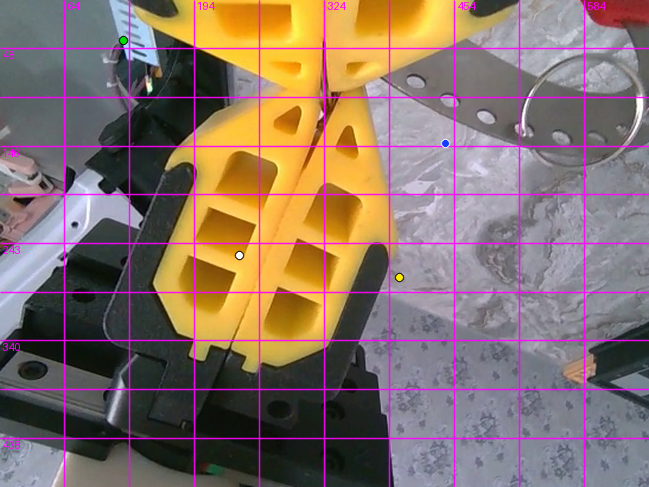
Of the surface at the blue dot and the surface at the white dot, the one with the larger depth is the surface at the blue dot.
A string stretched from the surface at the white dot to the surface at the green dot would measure 46 centimetres.
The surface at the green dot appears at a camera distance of 47 centimetres.
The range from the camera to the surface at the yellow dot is 61 centimetres.
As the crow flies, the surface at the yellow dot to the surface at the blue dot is 24 centimetres.
